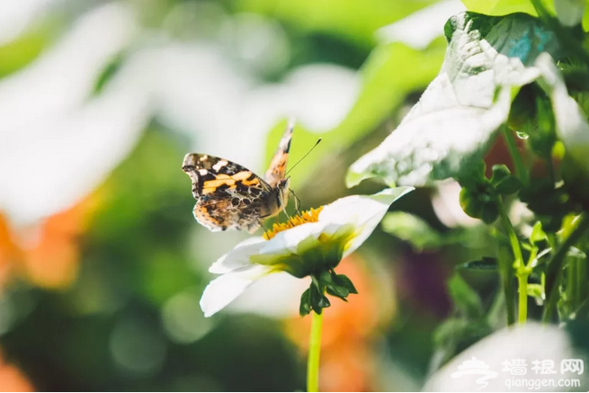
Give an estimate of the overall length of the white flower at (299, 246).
~71 mm.
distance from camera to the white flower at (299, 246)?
~273 mm.
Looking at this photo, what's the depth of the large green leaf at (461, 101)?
~226 mm.
